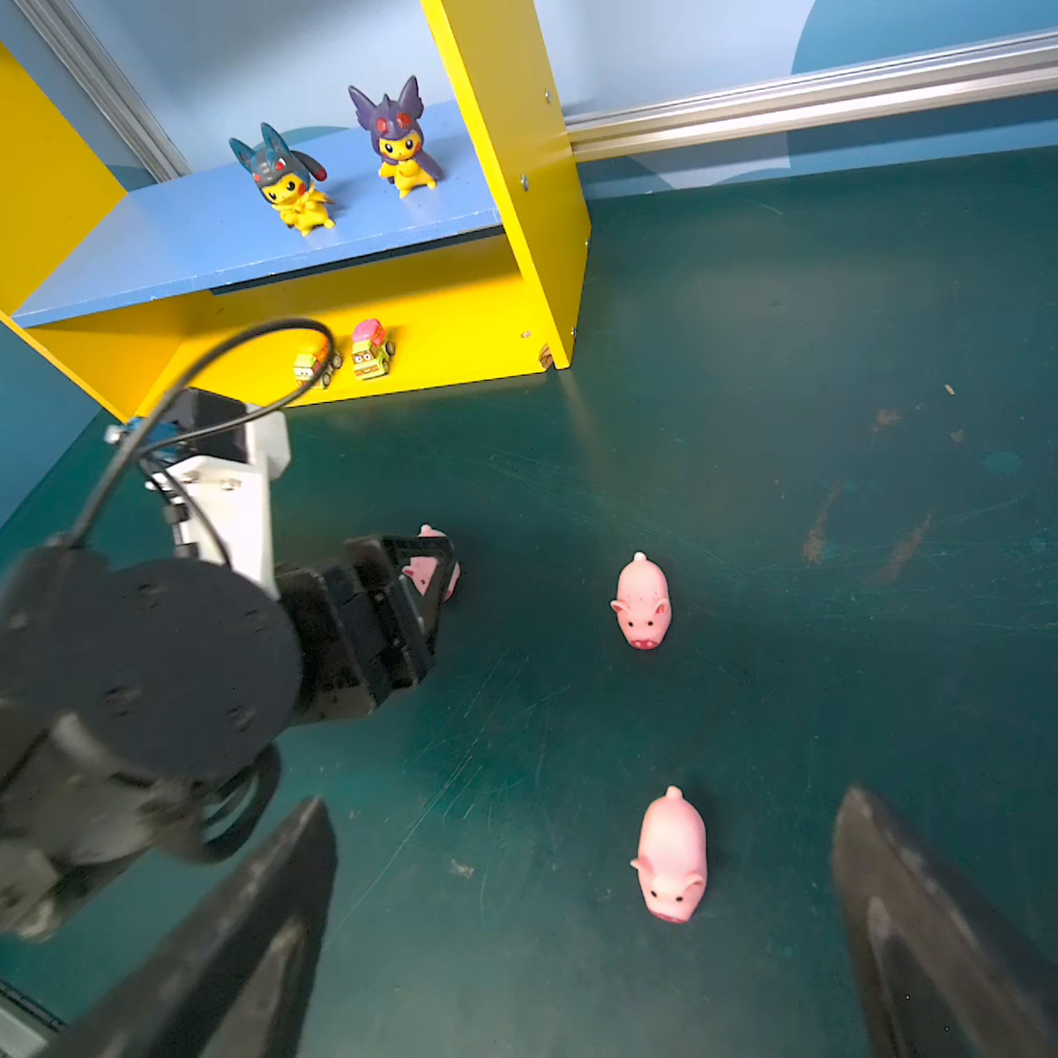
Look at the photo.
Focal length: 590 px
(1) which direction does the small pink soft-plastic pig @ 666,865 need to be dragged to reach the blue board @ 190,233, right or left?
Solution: Left
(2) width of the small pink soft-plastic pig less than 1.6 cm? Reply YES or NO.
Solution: NO
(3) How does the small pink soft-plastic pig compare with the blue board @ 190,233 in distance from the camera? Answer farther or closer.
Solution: Closer
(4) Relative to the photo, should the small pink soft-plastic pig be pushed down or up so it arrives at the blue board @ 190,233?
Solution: Up
